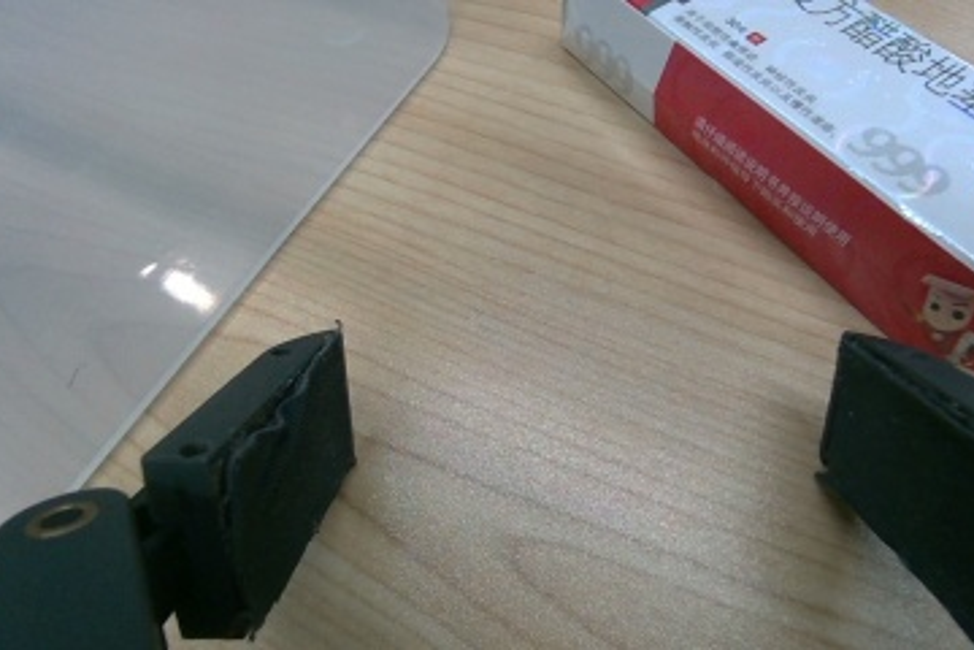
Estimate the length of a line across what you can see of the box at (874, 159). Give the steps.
Real size ≈ 4.8 cm
Edges: (812, 265), (941, 48)
Size in pixels = √((941 - 812)² + (265 - 48)²) = 252 px
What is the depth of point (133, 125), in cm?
13.8
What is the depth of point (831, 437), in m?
0.089
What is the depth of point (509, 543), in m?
0.095
